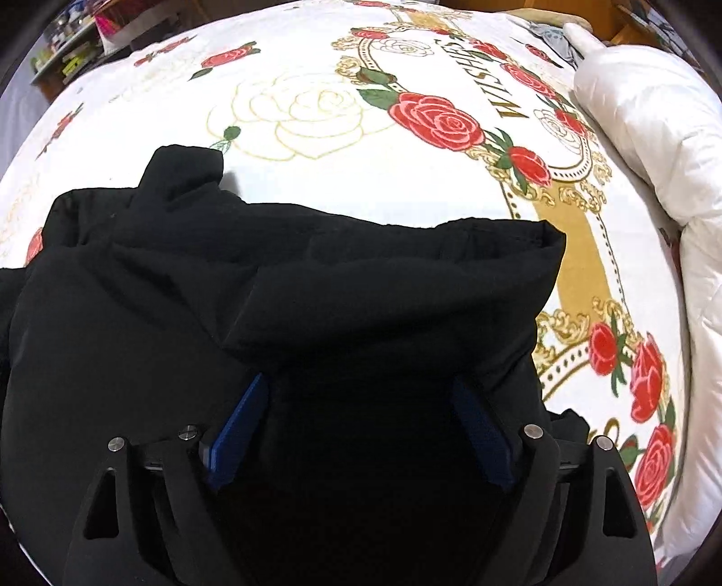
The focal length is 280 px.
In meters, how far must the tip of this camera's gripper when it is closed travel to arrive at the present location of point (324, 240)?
0.071

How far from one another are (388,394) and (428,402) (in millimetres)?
19

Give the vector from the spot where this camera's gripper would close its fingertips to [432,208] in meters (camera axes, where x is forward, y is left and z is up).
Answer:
(0.059, -0.052, 0.105)

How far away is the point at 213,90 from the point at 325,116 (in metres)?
0.173

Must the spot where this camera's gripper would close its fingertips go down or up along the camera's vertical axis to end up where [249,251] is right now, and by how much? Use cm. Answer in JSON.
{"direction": "up", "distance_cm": 6.3}

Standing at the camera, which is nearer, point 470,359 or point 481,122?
point 470,359

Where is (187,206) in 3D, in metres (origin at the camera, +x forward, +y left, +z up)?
(0.132, 0.099, 0.056)

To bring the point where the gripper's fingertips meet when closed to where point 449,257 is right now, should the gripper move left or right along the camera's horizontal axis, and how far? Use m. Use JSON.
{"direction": "right", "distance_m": 0.044}

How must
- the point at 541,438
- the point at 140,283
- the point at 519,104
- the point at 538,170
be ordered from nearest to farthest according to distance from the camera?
the point at 541,438 → the point at 140,283 → the point at 538,170 → the point at 519,104

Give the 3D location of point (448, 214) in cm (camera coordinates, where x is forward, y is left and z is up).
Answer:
(18.8, -6.5, 6.5)

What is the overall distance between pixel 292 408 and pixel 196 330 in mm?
73

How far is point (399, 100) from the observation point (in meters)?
0.227

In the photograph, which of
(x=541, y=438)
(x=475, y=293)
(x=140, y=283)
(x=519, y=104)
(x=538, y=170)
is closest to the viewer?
(x=541, y=438)

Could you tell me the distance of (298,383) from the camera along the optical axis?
124 mm

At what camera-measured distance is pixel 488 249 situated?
131mm

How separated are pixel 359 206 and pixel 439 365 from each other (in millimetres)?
121

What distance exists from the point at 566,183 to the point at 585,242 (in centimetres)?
7.1

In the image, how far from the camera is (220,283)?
123 mm

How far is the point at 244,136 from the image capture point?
202 mm

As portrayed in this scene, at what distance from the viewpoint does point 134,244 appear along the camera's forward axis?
11.8 centimetres

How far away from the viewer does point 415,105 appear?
226 mm

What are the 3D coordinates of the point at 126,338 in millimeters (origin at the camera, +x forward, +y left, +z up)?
(136, 156, -24)

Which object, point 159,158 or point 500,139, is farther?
point 500,139

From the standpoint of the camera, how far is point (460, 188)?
19.6 cm

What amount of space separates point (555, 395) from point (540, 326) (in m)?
0.053

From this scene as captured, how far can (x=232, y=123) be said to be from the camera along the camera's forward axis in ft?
0.683

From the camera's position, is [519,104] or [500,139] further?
[519,104]
